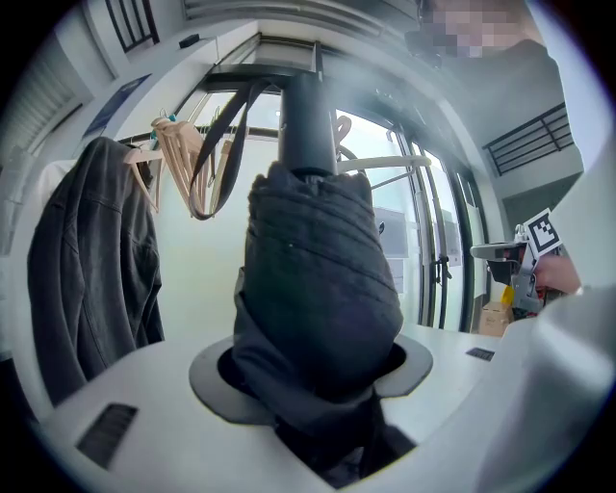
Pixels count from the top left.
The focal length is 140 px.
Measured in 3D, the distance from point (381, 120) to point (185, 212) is 155.8cm.
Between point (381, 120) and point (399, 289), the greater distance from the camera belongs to point (381, 120).
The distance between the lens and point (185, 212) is 54.0cm.
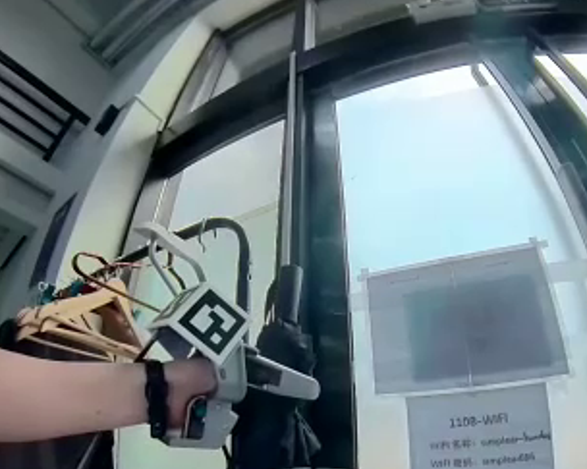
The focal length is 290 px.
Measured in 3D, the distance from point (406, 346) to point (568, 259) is 42.8cm.
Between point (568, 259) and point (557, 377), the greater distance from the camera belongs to point (568, 259).
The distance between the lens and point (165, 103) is 179.6cm.
